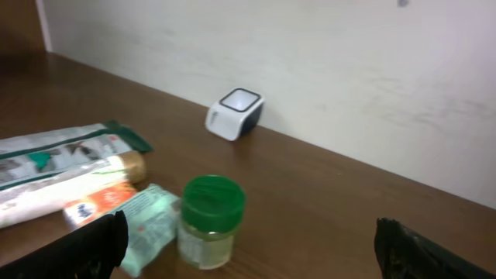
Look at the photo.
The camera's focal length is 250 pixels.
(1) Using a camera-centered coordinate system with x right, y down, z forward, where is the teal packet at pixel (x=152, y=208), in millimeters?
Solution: (-108, 82, 291)
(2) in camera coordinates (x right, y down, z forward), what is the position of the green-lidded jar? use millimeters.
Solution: (-32, 68, 242)
